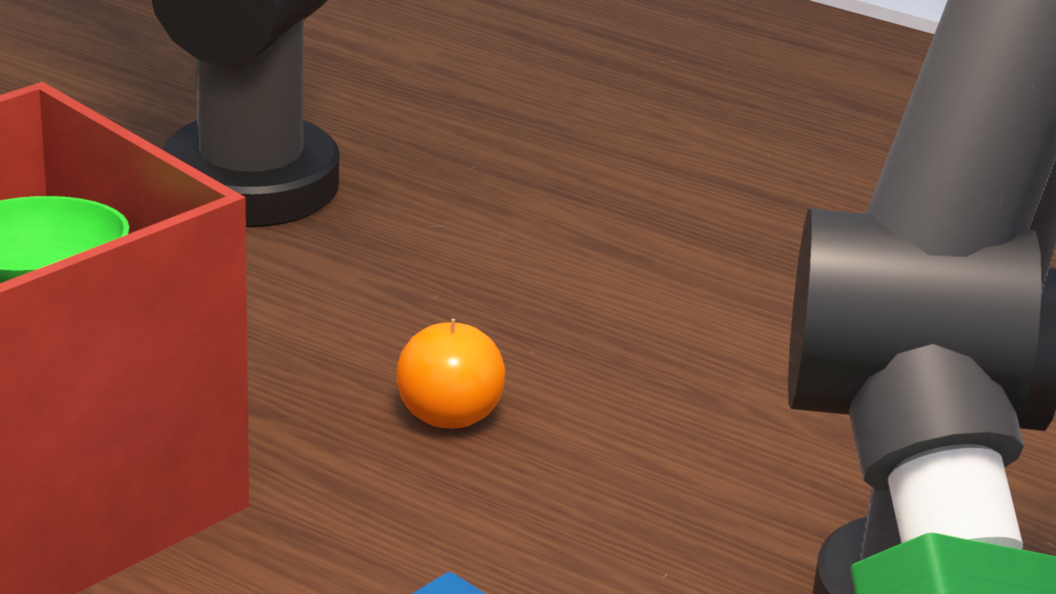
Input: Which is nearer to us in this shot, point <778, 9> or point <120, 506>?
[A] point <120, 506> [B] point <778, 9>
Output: A
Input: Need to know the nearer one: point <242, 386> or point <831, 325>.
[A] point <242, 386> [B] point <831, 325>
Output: B
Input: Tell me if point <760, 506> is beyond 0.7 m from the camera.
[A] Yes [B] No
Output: A
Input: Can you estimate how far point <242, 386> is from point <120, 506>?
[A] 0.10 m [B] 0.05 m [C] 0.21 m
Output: A
